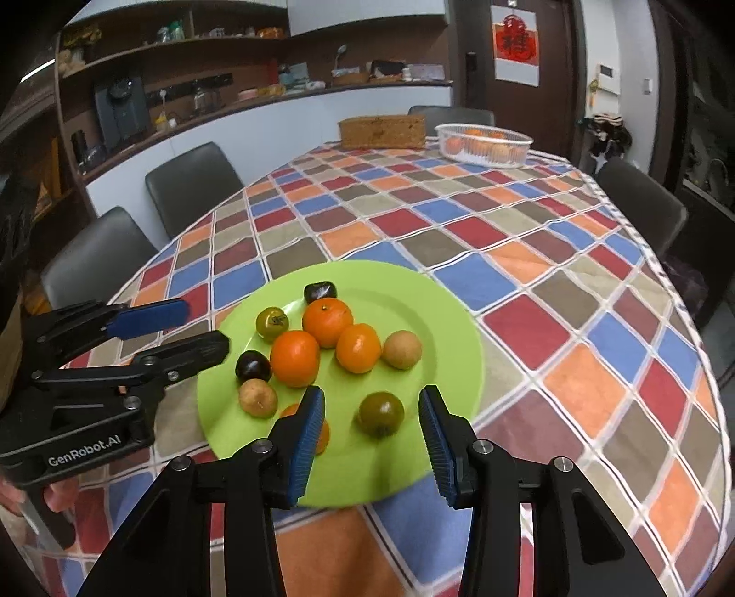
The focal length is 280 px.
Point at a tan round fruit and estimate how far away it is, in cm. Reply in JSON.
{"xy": [402, 349], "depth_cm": 19.2}
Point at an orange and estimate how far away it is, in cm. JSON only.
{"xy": [358, 345], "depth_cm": 19.1}
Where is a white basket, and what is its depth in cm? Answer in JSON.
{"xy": [509, 150], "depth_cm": 52.6}
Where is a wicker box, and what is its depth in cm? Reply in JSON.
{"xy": [402, 131], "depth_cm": 68.0}
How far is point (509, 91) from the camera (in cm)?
139.0
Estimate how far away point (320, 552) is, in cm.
12.0
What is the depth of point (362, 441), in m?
0.165
